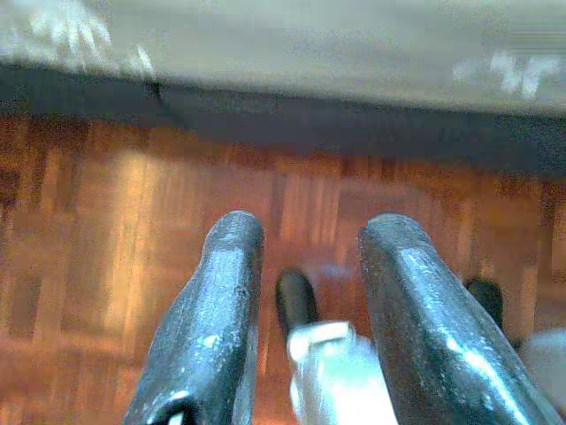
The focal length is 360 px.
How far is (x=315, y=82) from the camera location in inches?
14.53

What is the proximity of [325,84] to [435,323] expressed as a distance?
347mm

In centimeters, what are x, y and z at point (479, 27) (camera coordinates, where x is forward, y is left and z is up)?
(28.5, -16.0, 15.0)

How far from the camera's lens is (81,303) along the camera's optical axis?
27.02 inches

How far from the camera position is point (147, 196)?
0.697 metres

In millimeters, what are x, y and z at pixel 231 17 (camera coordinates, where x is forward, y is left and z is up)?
(304, 47, 169)

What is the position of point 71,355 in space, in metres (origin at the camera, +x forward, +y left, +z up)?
(0.681, 0.419, -0.283)

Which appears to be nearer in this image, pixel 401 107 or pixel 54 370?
pixel 401 107

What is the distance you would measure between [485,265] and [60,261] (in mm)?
835

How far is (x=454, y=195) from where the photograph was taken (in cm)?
68.1

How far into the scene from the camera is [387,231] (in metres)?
0.087

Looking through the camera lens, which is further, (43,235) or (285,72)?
(43,235)

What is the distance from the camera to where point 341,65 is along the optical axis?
0.339m

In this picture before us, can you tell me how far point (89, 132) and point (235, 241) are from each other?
2.480 ft

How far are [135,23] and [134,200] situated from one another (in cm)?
43.3

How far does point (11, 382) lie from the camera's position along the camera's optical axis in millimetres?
683

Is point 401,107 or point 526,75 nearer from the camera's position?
point 526,75

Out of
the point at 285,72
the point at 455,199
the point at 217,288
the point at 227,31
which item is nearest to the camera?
the point at 217,288

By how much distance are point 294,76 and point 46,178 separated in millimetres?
602

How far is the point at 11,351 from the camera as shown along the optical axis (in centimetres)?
68.5

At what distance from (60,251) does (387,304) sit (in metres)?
0.779

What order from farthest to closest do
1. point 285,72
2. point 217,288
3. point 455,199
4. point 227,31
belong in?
point 455,199 → point 285,72 → point 227,31 → point 217,288

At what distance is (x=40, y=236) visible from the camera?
69.8cm
